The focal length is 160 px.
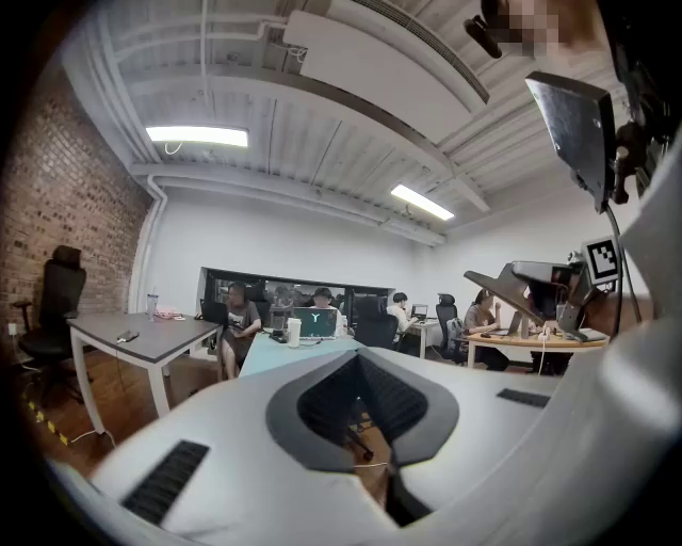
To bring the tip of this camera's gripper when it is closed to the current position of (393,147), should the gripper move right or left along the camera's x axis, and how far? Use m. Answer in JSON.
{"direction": "right", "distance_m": 0.559}

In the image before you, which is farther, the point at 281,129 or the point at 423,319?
the point at 423,319

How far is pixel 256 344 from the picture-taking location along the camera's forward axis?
865 millimetres

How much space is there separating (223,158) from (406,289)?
3.96m

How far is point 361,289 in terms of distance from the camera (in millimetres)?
3020

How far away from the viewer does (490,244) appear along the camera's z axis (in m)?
2.20

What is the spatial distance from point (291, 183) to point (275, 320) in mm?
1661

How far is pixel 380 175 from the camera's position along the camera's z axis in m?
2.09

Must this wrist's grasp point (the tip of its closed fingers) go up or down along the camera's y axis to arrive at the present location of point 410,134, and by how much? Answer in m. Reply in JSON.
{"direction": "up", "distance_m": 1.402}

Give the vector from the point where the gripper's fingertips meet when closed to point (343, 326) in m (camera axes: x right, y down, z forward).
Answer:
(-0.026, 0.428, 1.197)

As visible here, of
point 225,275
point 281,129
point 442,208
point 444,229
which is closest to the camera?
point 281,129

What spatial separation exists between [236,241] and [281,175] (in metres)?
1.19

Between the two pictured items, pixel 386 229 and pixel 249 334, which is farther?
pixel 386 229

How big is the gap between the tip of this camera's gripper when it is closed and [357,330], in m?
1.29

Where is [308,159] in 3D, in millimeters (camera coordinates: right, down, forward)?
(-489, -1450, 1839)

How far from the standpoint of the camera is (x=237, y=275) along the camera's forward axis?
2.15 metres

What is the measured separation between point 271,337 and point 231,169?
2048mm

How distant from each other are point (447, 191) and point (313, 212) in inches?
87.90

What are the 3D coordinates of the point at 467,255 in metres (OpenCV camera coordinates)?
(2.268, -0.268, 2.581)

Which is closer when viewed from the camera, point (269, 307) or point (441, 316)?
point (441, 316)

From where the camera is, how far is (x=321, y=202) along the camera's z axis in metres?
2.01

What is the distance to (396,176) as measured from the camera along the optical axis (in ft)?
6.81

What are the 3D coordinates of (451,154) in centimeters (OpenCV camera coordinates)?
(128.5, -141.2, 149.5)

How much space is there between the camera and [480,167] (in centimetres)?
157.8

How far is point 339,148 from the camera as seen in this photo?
5.496ft

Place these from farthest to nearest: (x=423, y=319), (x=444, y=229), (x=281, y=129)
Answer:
(x=444, y=229)
(x=423, y=319)
(x=281, y=129)

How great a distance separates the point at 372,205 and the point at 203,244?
2.81 m
